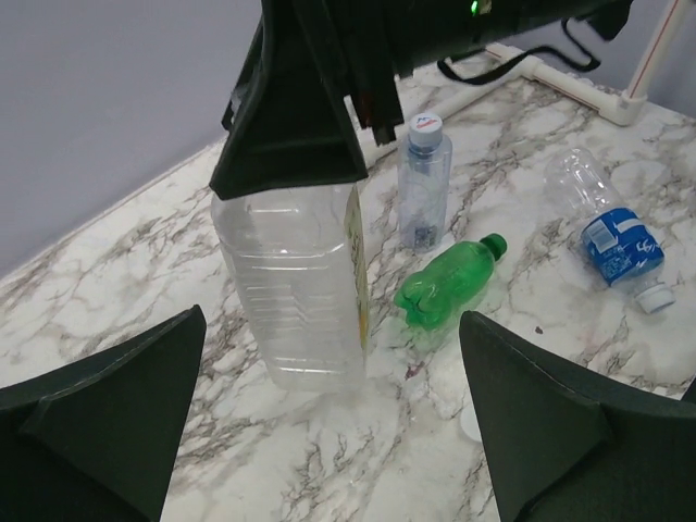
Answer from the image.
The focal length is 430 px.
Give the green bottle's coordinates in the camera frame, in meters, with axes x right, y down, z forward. (0.085, 0.028, 0.443)
